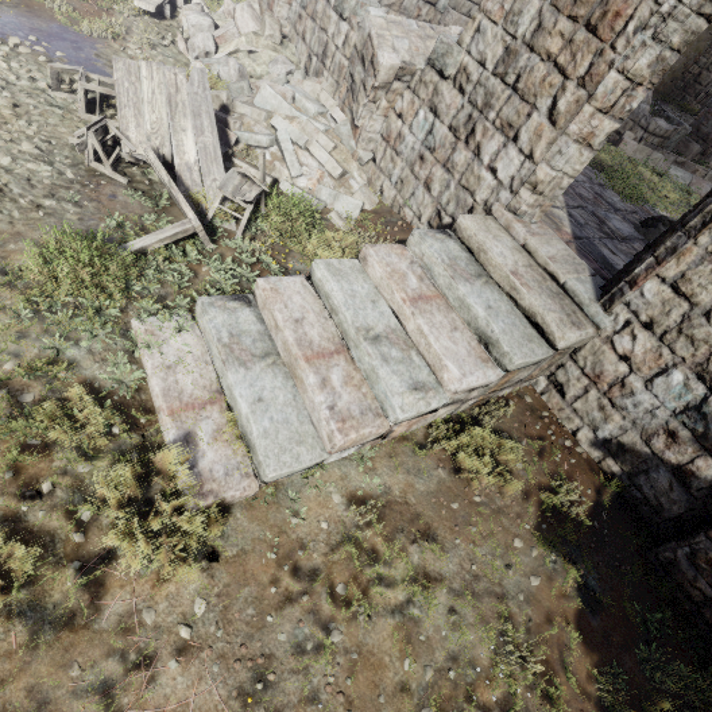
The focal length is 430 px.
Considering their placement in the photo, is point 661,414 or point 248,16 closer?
point 661,414

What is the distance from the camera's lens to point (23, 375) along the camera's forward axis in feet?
13.0

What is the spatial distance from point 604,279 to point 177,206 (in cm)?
659

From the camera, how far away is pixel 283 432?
453 centimetres

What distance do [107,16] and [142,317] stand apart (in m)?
9.11

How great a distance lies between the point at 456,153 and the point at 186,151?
4349 mm

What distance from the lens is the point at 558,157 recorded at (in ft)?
19.7

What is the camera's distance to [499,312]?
5676mm

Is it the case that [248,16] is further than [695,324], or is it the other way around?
[248,16]

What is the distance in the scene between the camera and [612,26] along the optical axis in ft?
17.4

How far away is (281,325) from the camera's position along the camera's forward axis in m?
5.08

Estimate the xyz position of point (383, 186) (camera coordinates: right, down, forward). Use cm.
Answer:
(52, -336, 869)

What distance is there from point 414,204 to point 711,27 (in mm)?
20405

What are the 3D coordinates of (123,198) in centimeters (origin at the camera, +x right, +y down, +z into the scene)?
(-338, -227, 609)

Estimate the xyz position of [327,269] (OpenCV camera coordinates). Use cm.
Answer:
(-40, -113, 564)

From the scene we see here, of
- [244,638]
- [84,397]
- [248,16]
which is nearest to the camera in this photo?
[244,638]

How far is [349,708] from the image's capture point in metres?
3.76

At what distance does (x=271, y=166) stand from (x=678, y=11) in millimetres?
6037

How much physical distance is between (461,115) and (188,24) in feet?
24.6

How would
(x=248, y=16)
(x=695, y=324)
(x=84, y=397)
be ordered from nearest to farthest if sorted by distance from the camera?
(x=84, y=397)
(x=695, y=324)
(x=248, y=16)

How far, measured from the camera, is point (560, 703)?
4.20 m

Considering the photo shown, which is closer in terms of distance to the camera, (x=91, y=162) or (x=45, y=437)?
(x=45, y=437)

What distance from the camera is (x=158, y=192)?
6.50 meters
